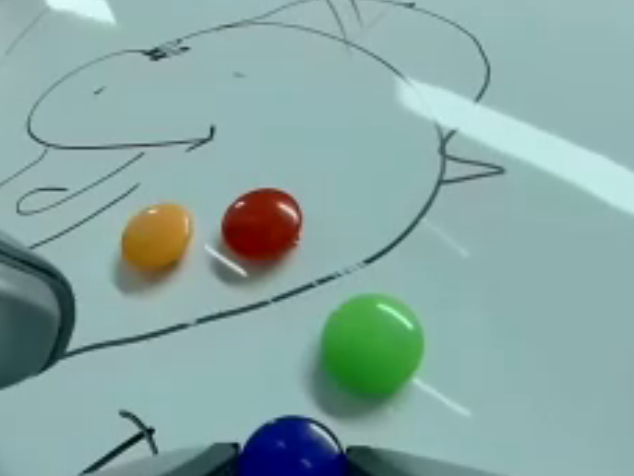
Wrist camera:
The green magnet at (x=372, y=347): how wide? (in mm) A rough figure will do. 30 mm
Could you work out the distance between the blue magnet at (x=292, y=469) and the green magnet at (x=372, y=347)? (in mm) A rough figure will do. 39 mm
